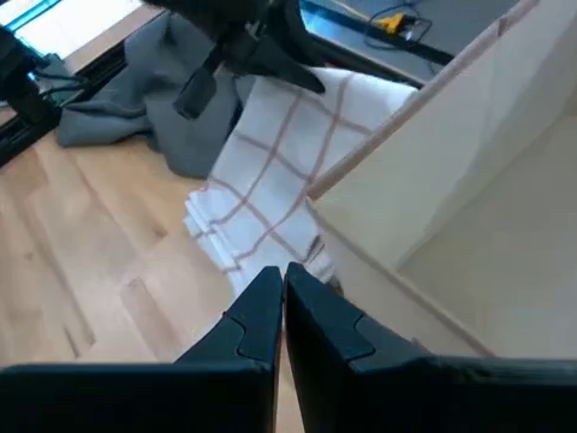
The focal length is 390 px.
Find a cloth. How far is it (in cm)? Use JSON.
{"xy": [251, 226], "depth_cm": 41.3}
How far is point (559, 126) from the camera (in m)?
0.370
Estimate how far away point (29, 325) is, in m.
0.457
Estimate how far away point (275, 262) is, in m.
0.389
